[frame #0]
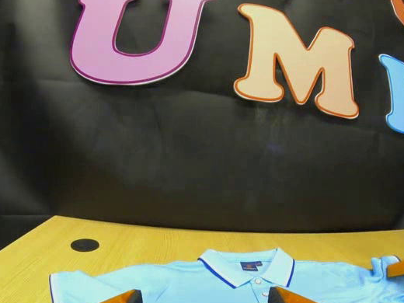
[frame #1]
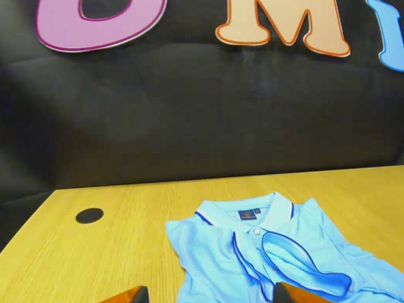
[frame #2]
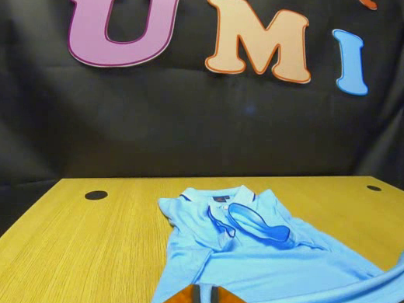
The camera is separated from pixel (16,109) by 527 millimetres.
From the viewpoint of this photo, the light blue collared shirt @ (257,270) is 269 millimetres away.
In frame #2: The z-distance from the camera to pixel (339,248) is 297 millimetres.
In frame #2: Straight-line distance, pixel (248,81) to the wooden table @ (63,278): 635 millimetres.
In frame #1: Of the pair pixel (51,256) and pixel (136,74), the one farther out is pixel (136,74).
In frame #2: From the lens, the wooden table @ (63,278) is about 233 millimetres away.
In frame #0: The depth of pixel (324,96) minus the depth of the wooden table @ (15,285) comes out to 297 millimetres.
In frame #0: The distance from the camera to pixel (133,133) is 480 millimetres.
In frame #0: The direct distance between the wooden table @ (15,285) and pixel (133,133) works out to 370 millimetres.
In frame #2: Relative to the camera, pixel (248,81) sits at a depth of 641 millimetres.
